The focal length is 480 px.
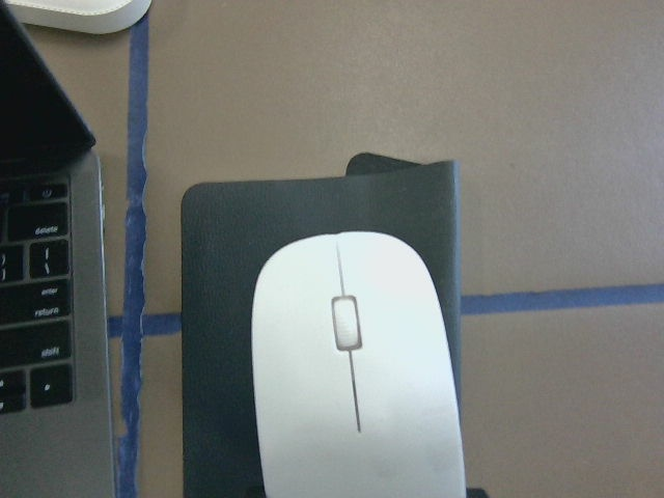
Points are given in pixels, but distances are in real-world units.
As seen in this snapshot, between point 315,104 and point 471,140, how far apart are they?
3.47 inches

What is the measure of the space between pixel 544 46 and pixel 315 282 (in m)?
0.23

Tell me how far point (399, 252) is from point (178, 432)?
134mm

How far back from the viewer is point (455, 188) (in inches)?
9.89

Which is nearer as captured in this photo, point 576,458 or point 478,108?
point 576,458

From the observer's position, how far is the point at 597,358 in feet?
0.80

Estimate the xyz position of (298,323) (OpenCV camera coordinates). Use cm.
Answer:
(-1.0, 2.2, 14.5)

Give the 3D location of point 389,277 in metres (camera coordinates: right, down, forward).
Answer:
(0.018, 0.008, 0.149)

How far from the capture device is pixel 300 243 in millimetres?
154

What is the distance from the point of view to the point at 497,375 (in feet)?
0.77

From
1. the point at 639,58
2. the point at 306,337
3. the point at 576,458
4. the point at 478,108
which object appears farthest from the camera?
the point at 639,58

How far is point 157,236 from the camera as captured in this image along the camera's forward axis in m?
0.23

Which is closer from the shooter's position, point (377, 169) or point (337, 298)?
point (337, 298)

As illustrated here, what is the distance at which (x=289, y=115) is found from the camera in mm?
260

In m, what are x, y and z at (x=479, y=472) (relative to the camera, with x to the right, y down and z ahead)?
(0.068, 0.102, 0.222)

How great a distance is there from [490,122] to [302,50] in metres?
0.11

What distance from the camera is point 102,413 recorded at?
0.682ft

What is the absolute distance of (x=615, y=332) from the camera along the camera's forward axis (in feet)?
0.81

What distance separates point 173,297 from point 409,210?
0.12 m

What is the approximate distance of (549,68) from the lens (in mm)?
285

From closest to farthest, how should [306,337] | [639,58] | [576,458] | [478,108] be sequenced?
[306,337], [576,458], [478,108], [639,58]

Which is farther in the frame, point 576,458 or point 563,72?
point 563,72

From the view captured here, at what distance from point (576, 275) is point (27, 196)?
275 millimetres
